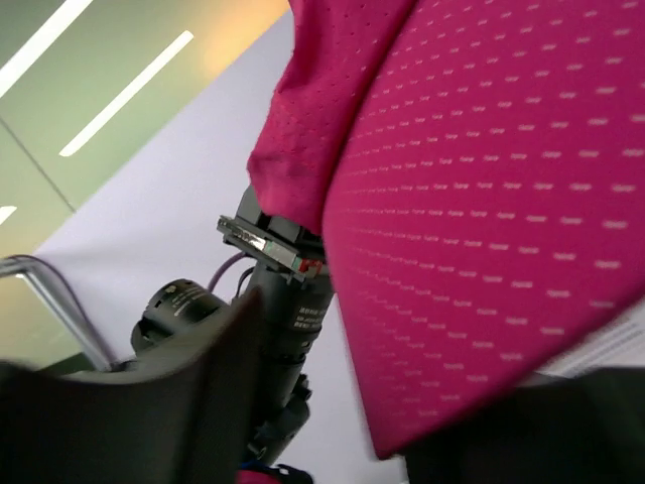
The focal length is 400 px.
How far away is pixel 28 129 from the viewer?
1.11 meters

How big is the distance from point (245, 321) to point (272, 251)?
125mm

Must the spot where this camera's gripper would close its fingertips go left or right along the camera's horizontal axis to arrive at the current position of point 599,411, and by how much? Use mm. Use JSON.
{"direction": "right", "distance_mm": 24}

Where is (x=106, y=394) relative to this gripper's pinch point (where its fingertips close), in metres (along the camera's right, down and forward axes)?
(-0.024, 0.000, -0.105)

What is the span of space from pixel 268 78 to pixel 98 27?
0.63 meters

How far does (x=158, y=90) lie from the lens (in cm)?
107.5

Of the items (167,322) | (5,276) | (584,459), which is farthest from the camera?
(5,276)

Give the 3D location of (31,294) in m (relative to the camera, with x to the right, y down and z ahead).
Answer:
(-0.693, 0.118, 0.914)

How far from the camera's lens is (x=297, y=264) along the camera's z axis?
0.731 feet

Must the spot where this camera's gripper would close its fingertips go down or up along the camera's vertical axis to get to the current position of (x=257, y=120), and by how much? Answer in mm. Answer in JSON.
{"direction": "up", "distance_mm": 277}

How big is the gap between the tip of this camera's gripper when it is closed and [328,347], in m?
0.76

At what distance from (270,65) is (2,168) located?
86.4cm

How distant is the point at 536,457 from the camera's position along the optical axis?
0.141 ft

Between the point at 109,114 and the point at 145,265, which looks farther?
the point at 109,114

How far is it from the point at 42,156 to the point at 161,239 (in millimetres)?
541

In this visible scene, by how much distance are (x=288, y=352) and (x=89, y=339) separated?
2.782ft

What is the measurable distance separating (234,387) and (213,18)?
1.17 meters

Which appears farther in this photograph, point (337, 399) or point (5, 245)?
point (5, 245)

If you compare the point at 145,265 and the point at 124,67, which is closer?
the point at 145,265

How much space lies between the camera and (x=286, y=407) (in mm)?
290

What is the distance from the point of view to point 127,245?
34.99 inches

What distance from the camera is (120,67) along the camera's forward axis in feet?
3.53

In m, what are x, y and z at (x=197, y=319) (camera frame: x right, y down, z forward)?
(-0.095, 0.055, 0.288)

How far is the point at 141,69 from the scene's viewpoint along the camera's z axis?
1.07 m

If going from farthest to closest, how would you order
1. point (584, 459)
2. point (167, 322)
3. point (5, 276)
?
point (5, 276)
point (167, 322)
point (584, 459)

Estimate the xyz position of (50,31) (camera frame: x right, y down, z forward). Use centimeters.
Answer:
(-77.2, -59.5, 109.0)

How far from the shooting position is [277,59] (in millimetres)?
805
